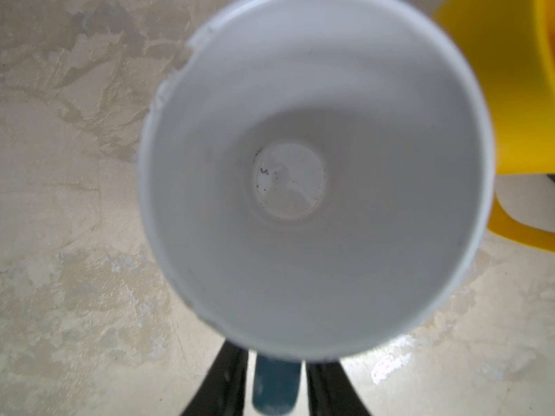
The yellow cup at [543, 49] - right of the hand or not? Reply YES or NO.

YES

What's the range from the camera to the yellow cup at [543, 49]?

about 0.052 meters

